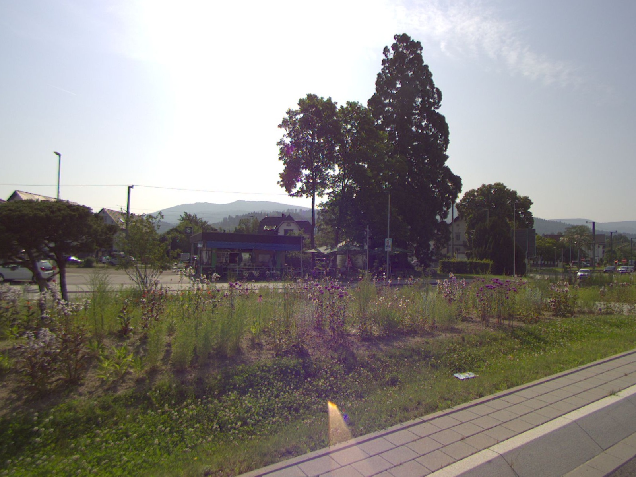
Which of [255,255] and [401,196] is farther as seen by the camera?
[401,196]

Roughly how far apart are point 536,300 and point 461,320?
2.83m

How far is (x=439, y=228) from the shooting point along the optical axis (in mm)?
48749

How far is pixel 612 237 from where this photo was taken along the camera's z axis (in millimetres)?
75743

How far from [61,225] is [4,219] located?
747 mm

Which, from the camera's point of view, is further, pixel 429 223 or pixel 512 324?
pixel 429 223

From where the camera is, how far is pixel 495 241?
5461 cm

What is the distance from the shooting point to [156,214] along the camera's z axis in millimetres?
12977

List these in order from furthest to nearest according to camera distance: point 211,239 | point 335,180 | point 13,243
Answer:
point 335,180
point 211,239
point 13,243

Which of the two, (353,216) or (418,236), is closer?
(353,216)

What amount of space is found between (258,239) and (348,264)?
9.44 metres

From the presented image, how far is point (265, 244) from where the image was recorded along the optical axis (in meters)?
32.4

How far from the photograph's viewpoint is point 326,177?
39988mm

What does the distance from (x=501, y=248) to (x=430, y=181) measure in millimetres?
14668

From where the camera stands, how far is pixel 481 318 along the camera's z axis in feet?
25.1

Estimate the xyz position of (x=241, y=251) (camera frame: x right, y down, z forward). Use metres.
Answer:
(-7.54, 1.22, 38.12)

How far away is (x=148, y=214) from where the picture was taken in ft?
41.8

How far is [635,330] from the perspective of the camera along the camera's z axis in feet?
22.9

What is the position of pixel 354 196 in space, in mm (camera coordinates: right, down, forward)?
(3246, -3554, 34965)

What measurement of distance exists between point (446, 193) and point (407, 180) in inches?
190

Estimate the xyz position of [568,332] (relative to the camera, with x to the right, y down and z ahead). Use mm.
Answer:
(4536, 1637, 7193)

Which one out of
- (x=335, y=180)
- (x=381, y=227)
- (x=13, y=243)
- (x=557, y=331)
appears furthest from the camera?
(x=335, y=180)

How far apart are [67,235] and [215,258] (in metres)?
27.1
